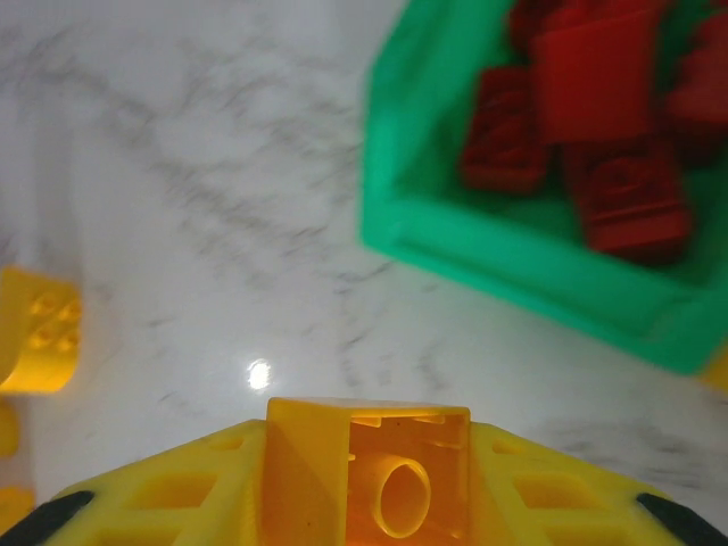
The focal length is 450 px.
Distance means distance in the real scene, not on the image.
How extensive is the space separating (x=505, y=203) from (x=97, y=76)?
281 mm

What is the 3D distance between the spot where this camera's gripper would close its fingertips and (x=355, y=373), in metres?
0.101

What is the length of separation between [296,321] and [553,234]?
118 millimetres

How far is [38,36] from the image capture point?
328mm

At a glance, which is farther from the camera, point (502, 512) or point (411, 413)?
point (411, 413)

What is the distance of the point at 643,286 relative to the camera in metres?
0.129

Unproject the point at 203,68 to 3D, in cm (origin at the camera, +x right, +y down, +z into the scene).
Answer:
(-9.8, -12.6, 27.0)

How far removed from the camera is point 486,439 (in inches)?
3.23

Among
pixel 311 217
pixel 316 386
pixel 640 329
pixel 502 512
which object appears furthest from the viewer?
pixel 311 217

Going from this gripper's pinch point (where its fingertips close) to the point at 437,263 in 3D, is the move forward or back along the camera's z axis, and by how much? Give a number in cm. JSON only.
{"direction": "forward", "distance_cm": 7.0}

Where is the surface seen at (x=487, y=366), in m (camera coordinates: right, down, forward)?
(0.050, 0.036, 0.179)

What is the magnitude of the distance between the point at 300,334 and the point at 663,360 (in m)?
0.139

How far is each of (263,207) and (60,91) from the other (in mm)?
195

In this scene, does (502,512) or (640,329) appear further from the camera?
(640,329)

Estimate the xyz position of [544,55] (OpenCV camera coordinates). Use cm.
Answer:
(6.1, -7.6, 15.1)

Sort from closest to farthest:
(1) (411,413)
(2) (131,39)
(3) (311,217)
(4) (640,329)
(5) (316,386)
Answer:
1. (1) (411,413)
2. (4) (640,329)
3. (5) (316,386)
4. (3) (311,217)
5. (2) (131,39)

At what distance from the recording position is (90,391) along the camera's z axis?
0.231m

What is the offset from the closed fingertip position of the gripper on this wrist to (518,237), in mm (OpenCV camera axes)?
(49, -49, 50)

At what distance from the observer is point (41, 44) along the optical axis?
32.4cm

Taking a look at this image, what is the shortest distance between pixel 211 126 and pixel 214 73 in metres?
0.037

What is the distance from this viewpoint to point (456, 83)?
0.176m

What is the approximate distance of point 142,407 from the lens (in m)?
0.219

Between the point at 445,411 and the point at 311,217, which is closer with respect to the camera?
the point at 445,411

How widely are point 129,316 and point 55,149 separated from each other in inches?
5.50

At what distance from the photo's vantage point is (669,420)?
0.515ft

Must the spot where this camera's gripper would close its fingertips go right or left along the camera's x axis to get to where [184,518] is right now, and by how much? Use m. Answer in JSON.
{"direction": "left", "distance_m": 0.024}

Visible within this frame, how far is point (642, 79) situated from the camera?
145 mm
